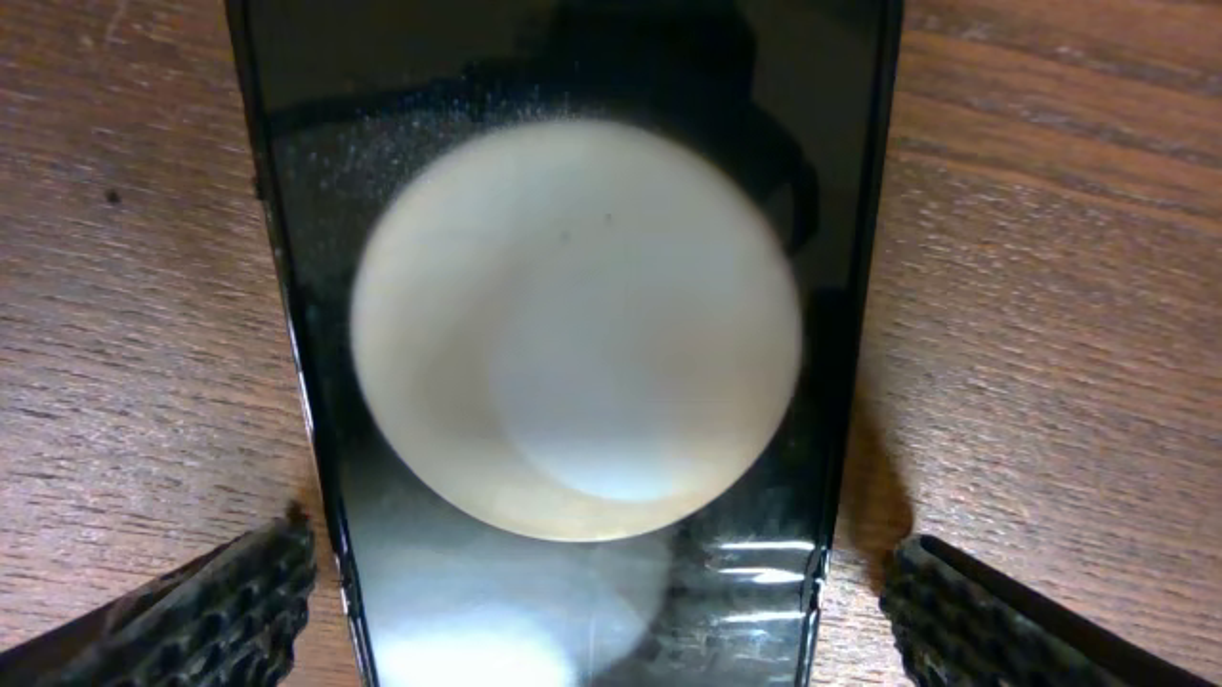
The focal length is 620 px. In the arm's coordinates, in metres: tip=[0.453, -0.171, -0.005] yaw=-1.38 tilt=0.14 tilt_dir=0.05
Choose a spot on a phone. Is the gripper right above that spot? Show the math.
Phone: pixel (379, 79)
Where the gripper would land: (606, 564)
Offset right in the picture ≈ -0.026 m
Offset up in the picture ≈ 0.068 m
Picture right, in the arm's axes = (cos(yaw), sin(yaw)) = (cos(-1.38), sin(-1.38)) = (0.190, -0.982)
Picture up, in the arm's axes = (-sin(yaw), cos(yaw)) = (0.982, 0.190)
Move = offset right * picture right + offset up * picture up = -0.026 * (0.190, -0.982) + 0.068 * (0.982, 0.190) = (0.062, 0.038) m
Goal = tip + move = (0.453, -0.171) + (0.062, 0.038) = (0.515, -0.133) m
Length of the move = sqrt(0.062^2 + 0.038^2) = 0.073 m
Lined up (within 0.02 m)? 0.073 >= 0.02, so no
